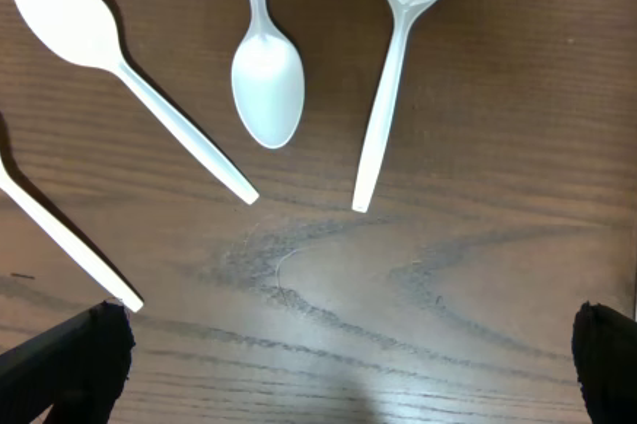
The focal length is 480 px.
In the gripper's frame of reference, is the spoon at (66, 13) up or down from the jaws' axis, and how much (mm)? A rough figure will do.

Up 34 millimetres.

The spoon at (66, 13), left or right of the fingertips, and how much (mm)? A rough figure will do.

Left 146 millimetres.

What's the along-axis gap between the gripper tips and the spoon at (66, 13) (mm)? A rough figure will do.

183 millimetres.

